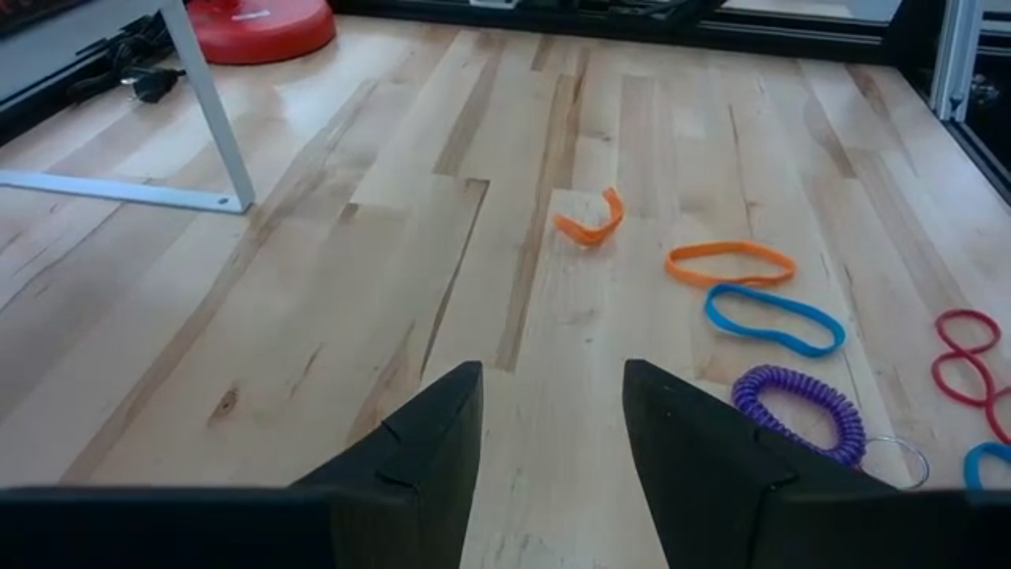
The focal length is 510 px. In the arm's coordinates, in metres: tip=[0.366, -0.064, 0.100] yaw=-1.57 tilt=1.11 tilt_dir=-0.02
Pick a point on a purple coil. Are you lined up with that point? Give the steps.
Purple coil: at (798, 405)
Where the gripper would land if lowered vertically: (524, 552)
Gap right in the image ≈ 0.131 m
Gap up in the image ≈ 0.066 m
Image right, in the arm's axes = (cos(yaw), sin(yaw)) = (cos(-1.57), sin(-1.57)) = (0.001, -1.000)
Image up, in the arm's axes = (-sin(yaw), cos(yaw)) = (1.000, 0.001)
Move = gap right · image right + gap up · image up = 0.131 · (0.001, -1.000) + 0.066 · (1.000, 0.001) = (0.066, -0.131) m
New position = tip + move = (0.366, -0.064) + (0.066, -0.131) = (0.432, -0.195) m
Length of the move = √(0.066² + (-0.131)²) = 0.147 m
Lined up (within 0.02 m)? 0.147 ≥ 0.02, so no
